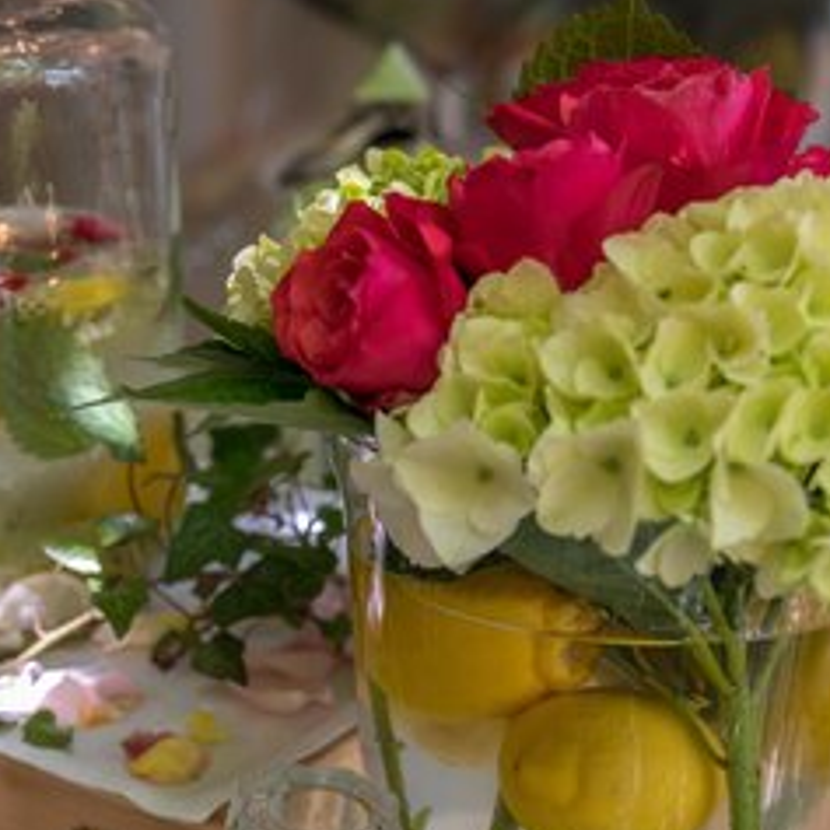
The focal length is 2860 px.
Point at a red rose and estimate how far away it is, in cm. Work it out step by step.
Position in the image: (670, 120)
Edge pixels: (495, 110), (803, 134)
Apparent size = √((803 − 495)² + (134 − 110)²) = 309 px
Real size ≈ 9.0 cm
Depth = focal length × real size ÷ apparent size = 2860 × 9.0 ÷ 309 = 83.3 cm
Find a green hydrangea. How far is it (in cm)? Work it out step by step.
Position in the image: (323, 215)
Edge pixels: (225, 295), (436, 148)
Apparent size = √((436 − 225)² + (295 − 148)²) = 257 px
Real size ≈ 8.2 cm
Depth = focal length × real size ÷ apparent size = 2860 × 8.2 ÷ 257 = 91.3 cm
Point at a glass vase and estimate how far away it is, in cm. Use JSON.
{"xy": [632, 789], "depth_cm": 87.3}
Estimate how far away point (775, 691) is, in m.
0.87
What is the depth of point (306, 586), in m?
1.10
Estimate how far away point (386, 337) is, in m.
0.81
